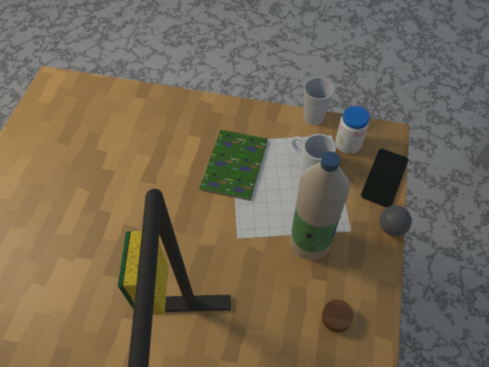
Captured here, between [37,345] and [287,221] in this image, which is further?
[287,221]

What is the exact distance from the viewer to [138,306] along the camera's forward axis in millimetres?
504

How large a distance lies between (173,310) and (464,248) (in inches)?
59.31

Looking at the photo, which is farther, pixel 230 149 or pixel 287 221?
pixel 230 149

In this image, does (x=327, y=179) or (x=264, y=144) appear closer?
(x=327, y=179)

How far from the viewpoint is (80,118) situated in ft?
3.991

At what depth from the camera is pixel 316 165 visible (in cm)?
79.7

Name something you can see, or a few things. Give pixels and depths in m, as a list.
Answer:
- jar (352, 129): 1.069 m
- bottle (318, 207): 0.811 m

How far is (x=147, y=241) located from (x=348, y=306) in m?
0.519

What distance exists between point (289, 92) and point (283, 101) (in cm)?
7.1

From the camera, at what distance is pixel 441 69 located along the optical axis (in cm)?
255.1

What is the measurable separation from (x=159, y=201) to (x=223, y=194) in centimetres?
51.4

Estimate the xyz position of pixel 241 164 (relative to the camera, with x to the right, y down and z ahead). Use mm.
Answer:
(-8, -46, 1123)

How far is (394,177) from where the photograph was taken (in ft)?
3.612

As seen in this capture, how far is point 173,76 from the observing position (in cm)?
255.0

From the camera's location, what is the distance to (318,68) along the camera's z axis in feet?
8.425

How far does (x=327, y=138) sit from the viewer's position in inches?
42.53

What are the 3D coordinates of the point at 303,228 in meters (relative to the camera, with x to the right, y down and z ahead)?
(0.113, 0.087, 0.900)
